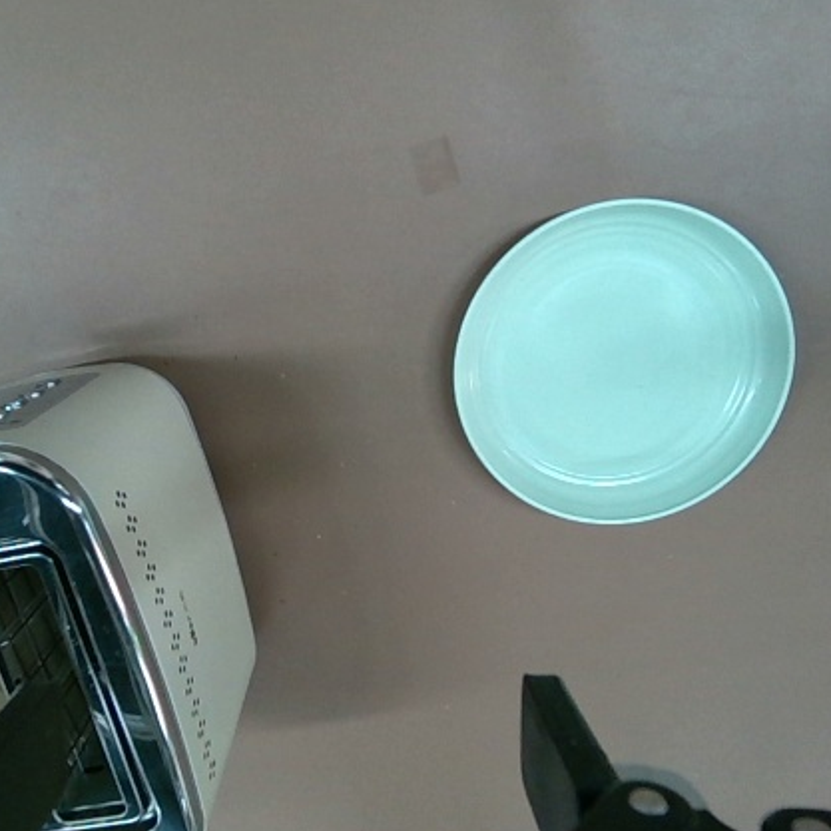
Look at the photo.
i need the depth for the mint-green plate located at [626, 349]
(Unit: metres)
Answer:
Somewhere near 0.473 m.
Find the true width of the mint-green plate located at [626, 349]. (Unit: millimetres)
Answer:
Close to 201 mm.
